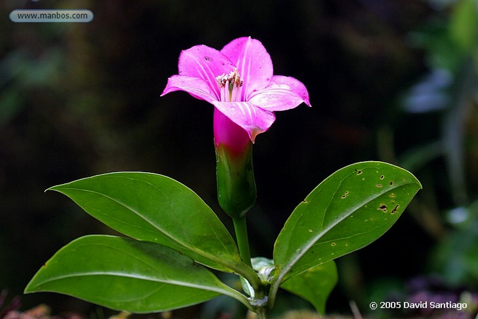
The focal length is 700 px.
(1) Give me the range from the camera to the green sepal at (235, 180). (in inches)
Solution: About 11.7in.
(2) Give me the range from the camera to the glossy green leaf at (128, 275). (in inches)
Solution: About 12.1in.
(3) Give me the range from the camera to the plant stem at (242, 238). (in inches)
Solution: About 12.0in.
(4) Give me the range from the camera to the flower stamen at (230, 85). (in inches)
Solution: About 12.3in.
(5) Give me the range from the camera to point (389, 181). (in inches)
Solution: About 11.4in.
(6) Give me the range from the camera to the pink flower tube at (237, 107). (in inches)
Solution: About 11.0in.
